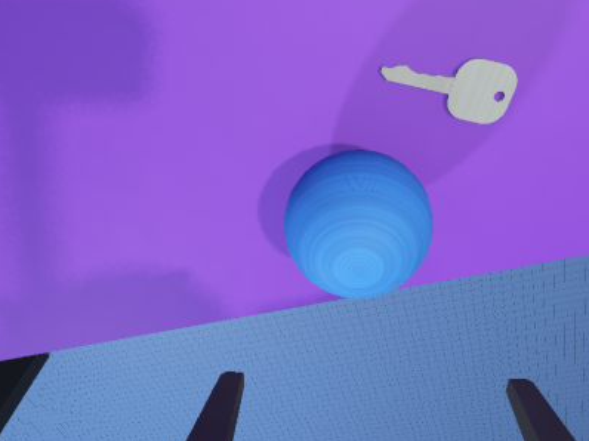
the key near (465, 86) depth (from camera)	19 cm
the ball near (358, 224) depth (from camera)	16 cm
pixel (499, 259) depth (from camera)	23 cm
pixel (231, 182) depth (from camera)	22 cm
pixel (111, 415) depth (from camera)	139 cm
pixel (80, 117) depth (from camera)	21 cm
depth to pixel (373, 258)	17 cm
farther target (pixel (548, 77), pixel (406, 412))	pixel (406, 412)
